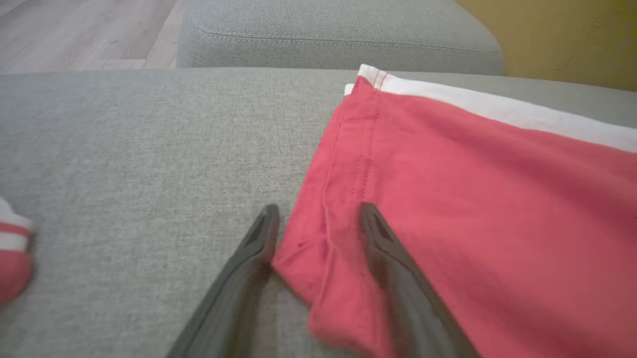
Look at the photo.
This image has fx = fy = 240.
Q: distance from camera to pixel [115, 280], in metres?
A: Roughly 0.081 m from the viewpoint.
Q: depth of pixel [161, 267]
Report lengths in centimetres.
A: 8.5 cm.
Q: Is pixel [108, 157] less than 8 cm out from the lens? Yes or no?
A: No.
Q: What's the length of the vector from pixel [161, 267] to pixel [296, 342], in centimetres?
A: I get 5.4 cm.
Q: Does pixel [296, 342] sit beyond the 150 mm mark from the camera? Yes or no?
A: No.
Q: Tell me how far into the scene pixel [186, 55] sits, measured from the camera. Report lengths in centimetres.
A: 32.8 cm.
